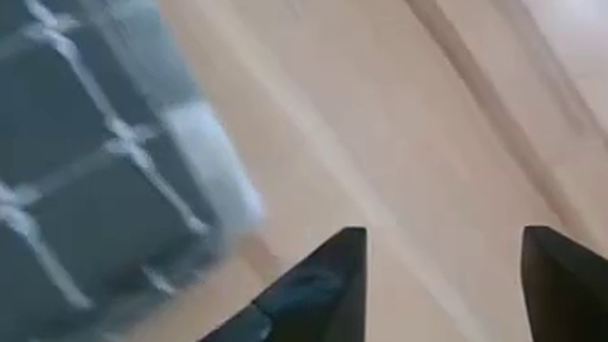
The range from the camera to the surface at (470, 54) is 25.1 cm.
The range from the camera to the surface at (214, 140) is 18.3 cm.
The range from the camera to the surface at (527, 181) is 25.9 cm.
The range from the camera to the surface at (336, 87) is 22.4 cm.
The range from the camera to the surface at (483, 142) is 25.1 cm.
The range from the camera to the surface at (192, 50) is 20.3 cm.
